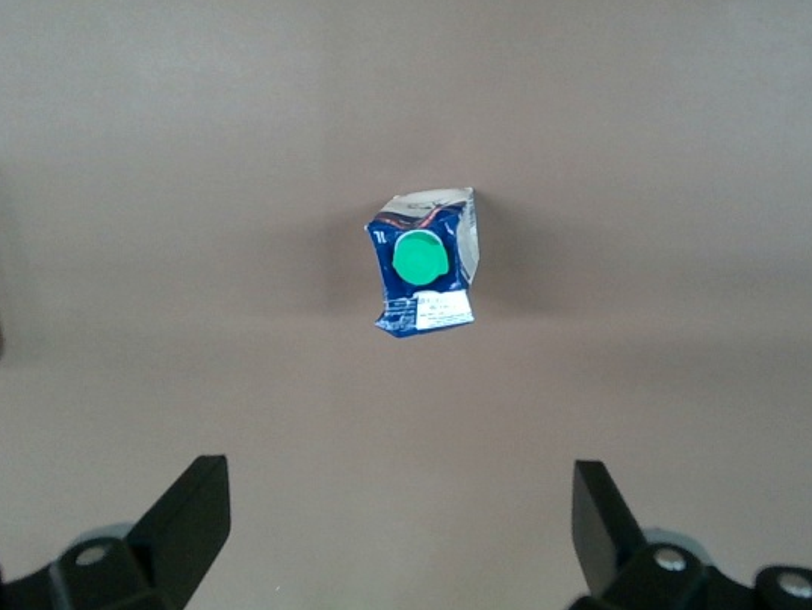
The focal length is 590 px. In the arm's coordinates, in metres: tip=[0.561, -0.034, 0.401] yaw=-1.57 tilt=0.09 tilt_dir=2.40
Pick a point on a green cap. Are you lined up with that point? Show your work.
Green cap: at (419, 259)
Spot straight below the gripper: (444, 297)
Error right in the picture ~ -0.015 m
Error up in the picture ~ 0.025 m
Picture right, in the arm's axes = (cos(yaw), sin(yaw)) = (cos(-1.57), sin(-1.57)) = (0.001, -1.000)
Picture up, in the arm's axes = (-sin(yaw), cos(yaw)) = (1.000, 0.001)
Move = error right * picture right + error up * picture up = -0.015 * (0.001, -1.000) + 0.025 * (1.000, 0.001) = (0.025, 0.015) m
Target = tip + move = (0.561, -0.034) + (0.025, 0.015) = (0.586, -0.019) m
Distance to move = sqrt(0.025**2 + 0.015**2) = 0.029 m
Lined up (within 0.02 m)? 0.029 >= 0.02, so no
